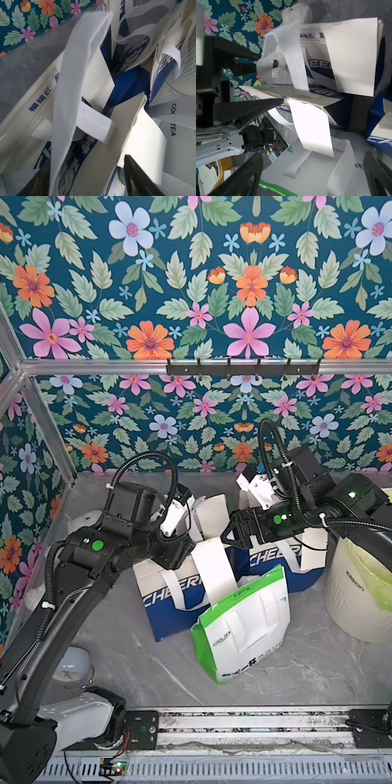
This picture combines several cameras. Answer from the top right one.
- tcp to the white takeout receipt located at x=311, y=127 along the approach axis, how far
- 0.083 m
